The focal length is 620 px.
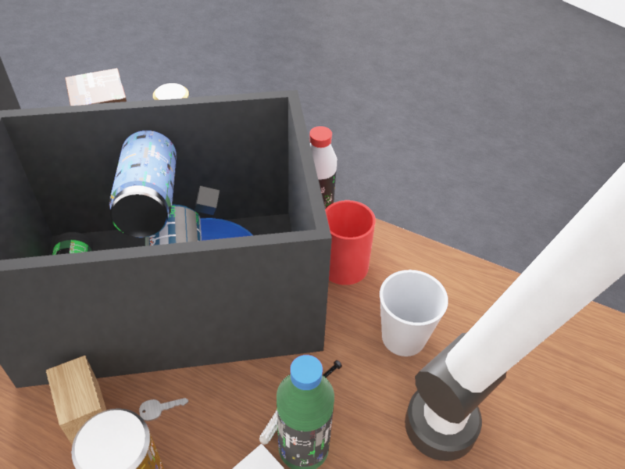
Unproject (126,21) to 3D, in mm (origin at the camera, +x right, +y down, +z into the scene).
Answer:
(-811, -930, 2712)

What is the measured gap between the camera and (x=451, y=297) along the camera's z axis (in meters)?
0.864

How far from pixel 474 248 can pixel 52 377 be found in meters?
1.429

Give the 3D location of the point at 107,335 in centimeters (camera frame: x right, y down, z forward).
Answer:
(-23.3, 11.5, 70.4)

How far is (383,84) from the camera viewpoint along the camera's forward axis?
96.28 inches

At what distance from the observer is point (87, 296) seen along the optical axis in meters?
0.648

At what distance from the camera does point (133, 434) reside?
1.993ft

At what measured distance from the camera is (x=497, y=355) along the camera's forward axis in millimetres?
540

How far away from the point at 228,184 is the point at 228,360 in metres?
0.257

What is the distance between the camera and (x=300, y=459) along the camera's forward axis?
2.200 feet

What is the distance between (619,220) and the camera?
37.7cm

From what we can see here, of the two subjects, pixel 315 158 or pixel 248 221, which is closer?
pixel 315 158

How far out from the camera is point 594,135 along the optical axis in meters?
2.262

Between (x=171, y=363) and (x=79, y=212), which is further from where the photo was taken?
(x=79, y=212)

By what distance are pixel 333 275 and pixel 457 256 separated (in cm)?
19.2

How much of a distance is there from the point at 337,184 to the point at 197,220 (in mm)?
1301

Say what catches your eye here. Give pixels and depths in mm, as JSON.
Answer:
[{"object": "bottle", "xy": [305, 414], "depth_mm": 601}, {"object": "mug", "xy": [350, 250], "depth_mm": 818}, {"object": "key", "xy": [157, 408], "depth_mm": 740}, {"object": "cup", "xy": [412, 306], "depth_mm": 814}]

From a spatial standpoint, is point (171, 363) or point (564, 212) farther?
point (564, 212)
